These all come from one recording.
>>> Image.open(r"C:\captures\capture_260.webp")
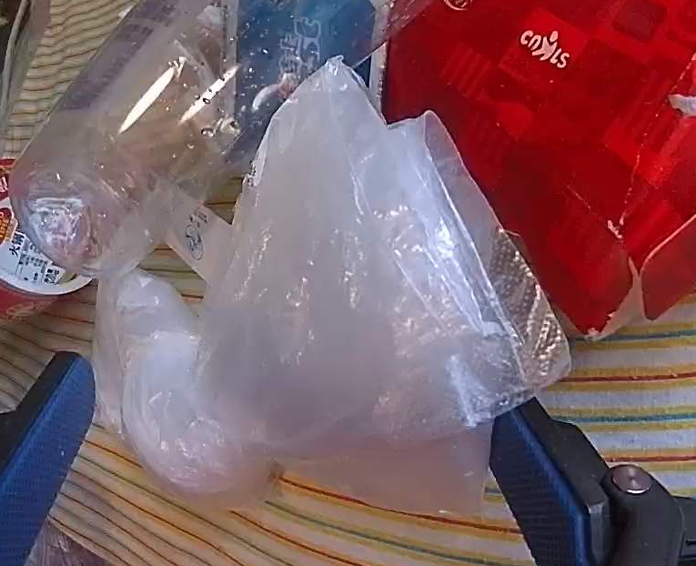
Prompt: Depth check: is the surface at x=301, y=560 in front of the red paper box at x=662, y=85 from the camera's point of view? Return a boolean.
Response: false

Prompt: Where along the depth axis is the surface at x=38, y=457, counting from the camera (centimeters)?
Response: 7.9 centimetres

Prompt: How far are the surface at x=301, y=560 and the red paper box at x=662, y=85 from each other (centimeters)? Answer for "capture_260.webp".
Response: 15.0 centimetres

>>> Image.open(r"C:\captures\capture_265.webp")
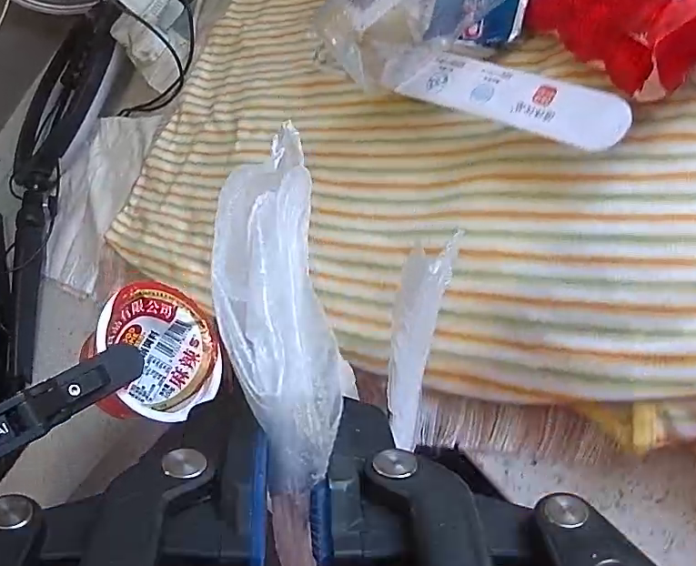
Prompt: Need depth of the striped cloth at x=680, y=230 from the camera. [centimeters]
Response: 17.8 centimetres

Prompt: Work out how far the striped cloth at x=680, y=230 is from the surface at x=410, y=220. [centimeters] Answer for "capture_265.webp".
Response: 12.7 centimetres

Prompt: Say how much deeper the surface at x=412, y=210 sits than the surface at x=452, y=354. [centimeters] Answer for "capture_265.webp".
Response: 3.5 centimetres

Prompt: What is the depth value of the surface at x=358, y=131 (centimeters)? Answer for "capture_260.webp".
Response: 9.0 centimetres

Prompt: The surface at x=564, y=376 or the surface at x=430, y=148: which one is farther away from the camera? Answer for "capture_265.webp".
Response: the surface at x=430, y=148

